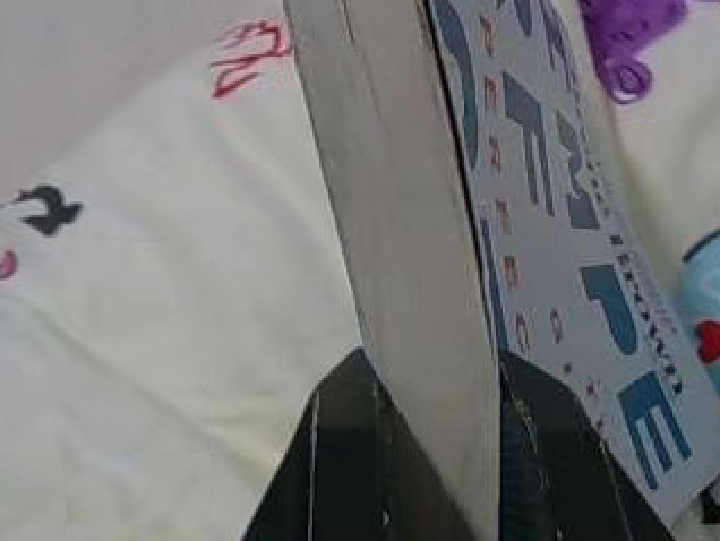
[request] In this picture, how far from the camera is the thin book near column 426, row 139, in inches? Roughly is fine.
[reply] 4
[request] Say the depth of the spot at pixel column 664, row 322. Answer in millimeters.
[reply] 209
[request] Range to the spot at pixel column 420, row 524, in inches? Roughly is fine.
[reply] 3
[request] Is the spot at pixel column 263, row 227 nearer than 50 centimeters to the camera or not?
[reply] yes
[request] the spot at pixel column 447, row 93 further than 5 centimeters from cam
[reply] yes
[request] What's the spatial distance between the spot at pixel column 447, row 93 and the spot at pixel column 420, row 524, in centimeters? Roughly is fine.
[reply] 4
